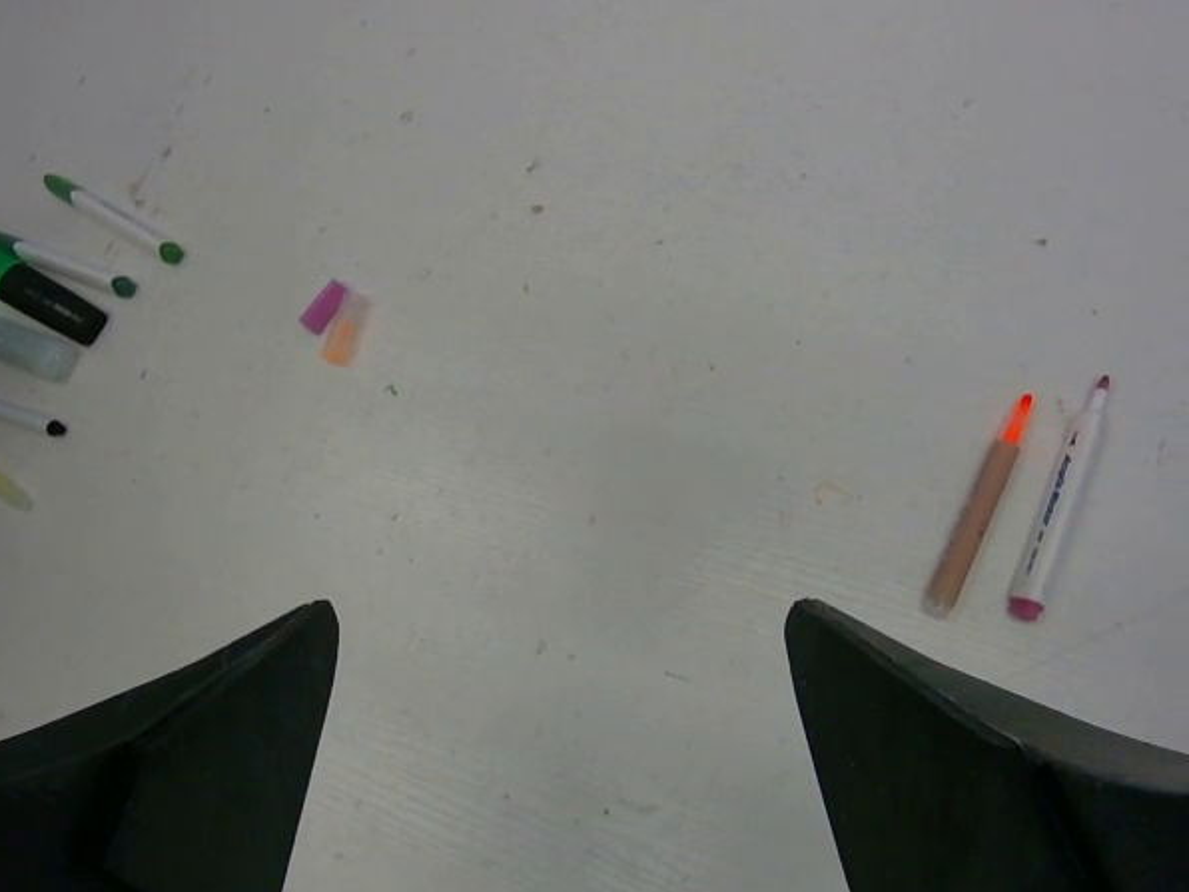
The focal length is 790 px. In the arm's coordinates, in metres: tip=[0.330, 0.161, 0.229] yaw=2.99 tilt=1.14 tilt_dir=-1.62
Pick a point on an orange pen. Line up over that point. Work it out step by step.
Orange pen: pixel (956, 563)
Where the gripper would land: (670, 649)
Offset right in the image ~ 0.122 m
Offset up in the image ~ 0.034 m
Image right, in the arm's axes = (cos(yaw), sin(yaw)) = (cos(2.99), sin(2.99)) = (-0.989, 0.151)
Image up, in the arm's axes = (-sin(yaw), cos(yaw)) = (-0.151, -0.989)
Move = offset right * image right + offset up * image up = 0.122 * (-0.989, 0.151) + 0.034 * (-0.151, -0.989) = (-0.126, -0.015) m
Goal = tip + move = (0.330, 0.161) + (-0.126, -0.015) = (0.204, 0.146) m
Length of the move = sqrt((-0.126)**2 + (-0.015)**2) = 0.127 m
Lined up to begin with (within 0.02 m)? 0.127 >= 0.02, so no
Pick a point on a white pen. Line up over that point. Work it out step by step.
White pen: pixel (1066, 483)
Where the gripper would land: (670, 649)
Offset right in the image ~ 0.168 m
Offset up in the image ~ 0.065 m
Image right, in the arm's axes = (cos(yaw), sin(yaw)) = (cos(2.99), sin(2.99)) = (-0.989, 0.151)
Image up, in the arm's axes = (-sin(yaw), cos(yaw)) = (-0.151, -0.989)
Move = offset right * image right + offset up * image up = 0.168 * (-0.989, 0.151) + 0.065 * (-0.151, -0.989) = (-0.176, -0.039) m
Goal = tip + move = (0.330, 0.161) + (-0.176, -0.039) = (0.154, 0.122) m
Length of the move = sqrt((-0.176)**2 + (-0.039)**2) = 0.180 m
Lined up to begin with (within 0.02 m)? 0.180 >= 0.02, so no
